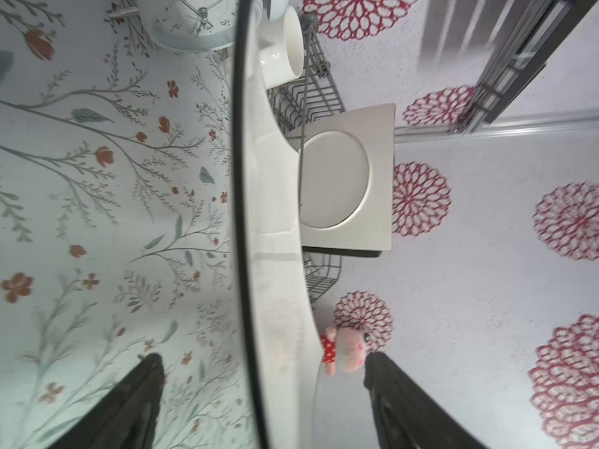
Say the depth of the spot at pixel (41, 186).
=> 14.5cm
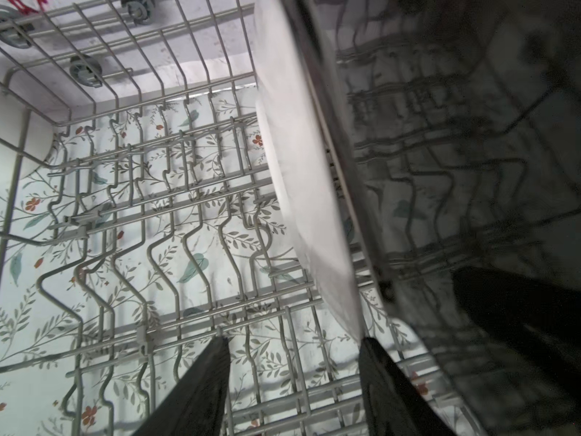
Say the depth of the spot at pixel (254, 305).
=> 22.2cm
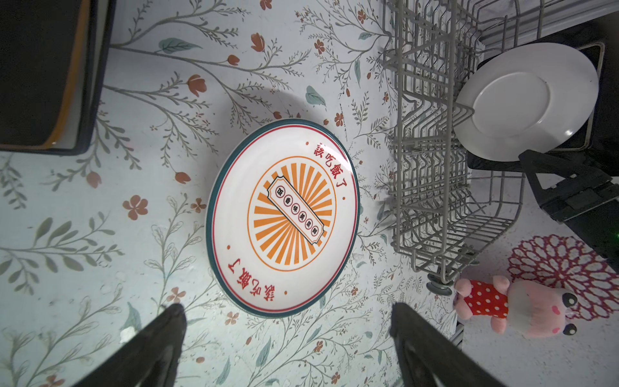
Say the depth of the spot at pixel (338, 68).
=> 25.9cm
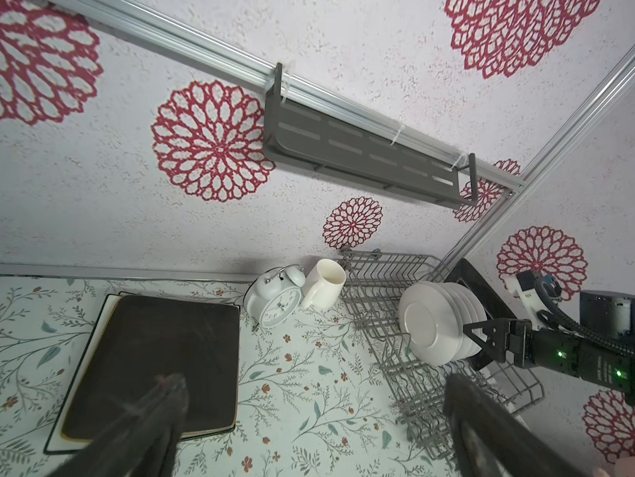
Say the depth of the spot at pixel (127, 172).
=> 42.7cm
